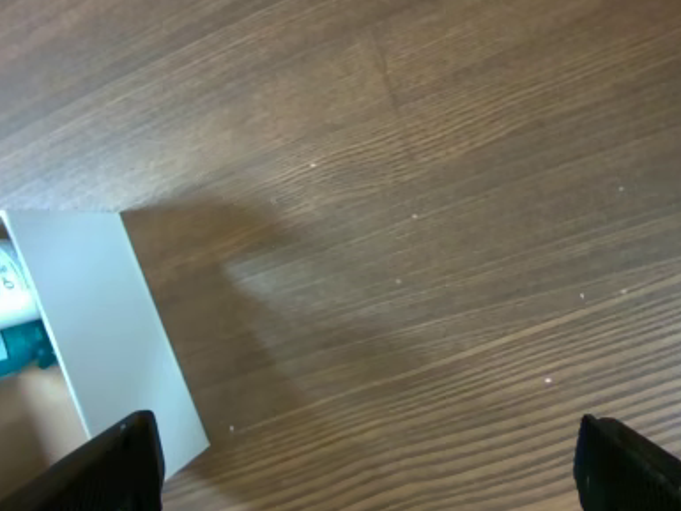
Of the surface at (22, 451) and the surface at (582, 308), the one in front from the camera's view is the surface at (582, 308).
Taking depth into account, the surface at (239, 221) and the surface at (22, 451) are 25.4 centimeters apart.
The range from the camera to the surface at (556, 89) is 34.9 centimeters.
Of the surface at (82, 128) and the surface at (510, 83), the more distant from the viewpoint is the surface at (82, 128).
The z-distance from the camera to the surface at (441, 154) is 37.1 centimeters.
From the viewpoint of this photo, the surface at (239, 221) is 41.1 centimeters away.
